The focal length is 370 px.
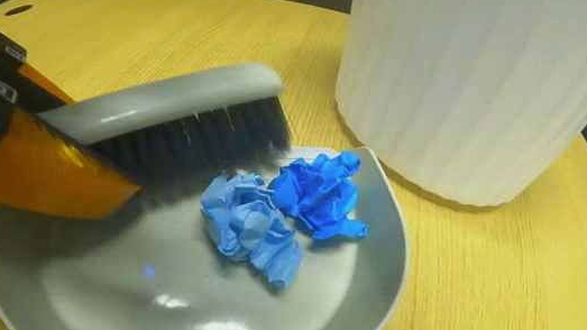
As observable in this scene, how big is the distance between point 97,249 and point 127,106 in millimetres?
84

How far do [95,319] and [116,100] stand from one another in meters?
0.115

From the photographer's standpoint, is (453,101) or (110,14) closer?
(453,101)

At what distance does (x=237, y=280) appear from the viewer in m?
0.165

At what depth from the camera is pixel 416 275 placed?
215 millimetres

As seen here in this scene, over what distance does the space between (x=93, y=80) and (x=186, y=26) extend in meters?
0.164

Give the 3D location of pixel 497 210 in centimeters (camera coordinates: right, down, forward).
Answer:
(18.3, 3.2, 27.9)

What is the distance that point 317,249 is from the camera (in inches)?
7.27

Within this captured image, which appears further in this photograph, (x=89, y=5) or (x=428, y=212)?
(x=89, y=5)

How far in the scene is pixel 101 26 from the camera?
1.290ft

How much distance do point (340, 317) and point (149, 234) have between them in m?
0.107

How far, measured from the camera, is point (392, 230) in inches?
6.80

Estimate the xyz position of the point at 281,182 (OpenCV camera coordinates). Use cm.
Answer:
(-0.6, 1.0, 18.9)

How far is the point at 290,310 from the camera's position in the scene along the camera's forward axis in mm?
159

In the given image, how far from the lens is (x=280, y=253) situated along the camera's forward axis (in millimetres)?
170

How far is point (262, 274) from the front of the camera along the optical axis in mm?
169

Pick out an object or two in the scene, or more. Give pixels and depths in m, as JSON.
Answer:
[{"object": "grey plastic dustpan", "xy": [191, 309], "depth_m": 0.149}]
